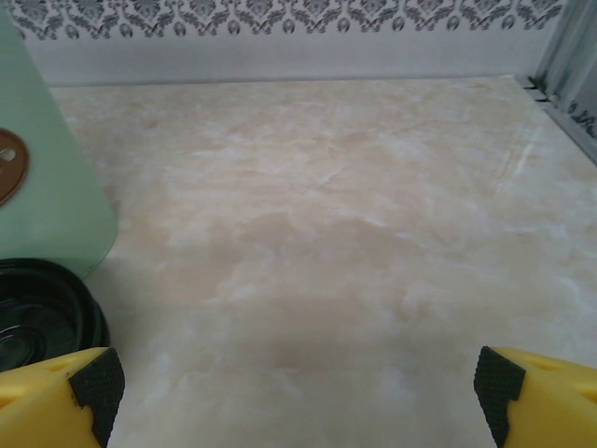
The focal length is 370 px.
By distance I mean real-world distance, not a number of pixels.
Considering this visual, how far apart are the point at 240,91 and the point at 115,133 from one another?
131mm

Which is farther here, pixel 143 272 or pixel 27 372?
pixel 143 272

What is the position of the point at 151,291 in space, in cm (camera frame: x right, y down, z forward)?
(-8.5, 3.7, 21.1)

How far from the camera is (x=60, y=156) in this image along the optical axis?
186mm

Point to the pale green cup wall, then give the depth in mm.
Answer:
[47,159], 177 mm

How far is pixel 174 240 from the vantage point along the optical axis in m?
0.238

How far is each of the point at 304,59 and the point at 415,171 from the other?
0.220m

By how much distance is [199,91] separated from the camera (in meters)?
0.383

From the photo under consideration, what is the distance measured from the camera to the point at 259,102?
36.4cm

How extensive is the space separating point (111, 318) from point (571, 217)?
0.973 ft

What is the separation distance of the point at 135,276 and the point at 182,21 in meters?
0.308

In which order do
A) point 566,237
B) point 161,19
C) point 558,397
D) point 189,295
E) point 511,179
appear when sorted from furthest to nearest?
point 161,19
point 511,179
point 566,237
point 189,295
point 558,397

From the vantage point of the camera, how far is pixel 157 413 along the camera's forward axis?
0.165 metres

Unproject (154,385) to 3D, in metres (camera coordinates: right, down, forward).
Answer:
(-0.069, 0.075, 0.174)

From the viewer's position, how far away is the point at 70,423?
0.074 m

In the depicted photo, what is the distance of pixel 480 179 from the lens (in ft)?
0.906

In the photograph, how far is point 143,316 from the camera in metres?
0.200

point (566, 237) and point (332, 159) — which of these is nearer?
point (566, 237)
